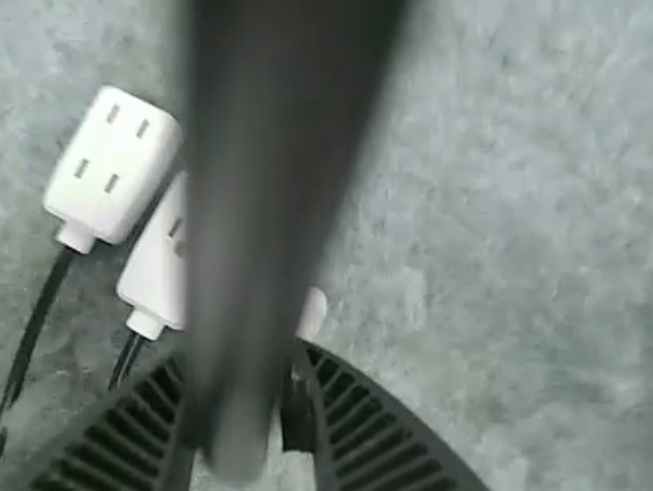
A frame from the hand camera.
Depth reading at the point at x=494, y=332? Write numbers in words.
Two hundred fifty-three millimetres.
Distance of the point at x=340, y=268 from the lens? Write numbers in words.
Two hundred fifty-eight millimetres.
Please compute the straight-line distance between the point at x=494, y=332 and the point at x=4, y=284. Write numbers in words.
One hundred seventy-seven millimetres.
At what distance from the camera does the point at x=456, y=68 appear? Write numbers in words.
Two hundred fifty-eight millimetres.
How far from the point at x=435, y=312 is the point at x=340, y=268? Write numbers in words.
Thirty-six millimetres.
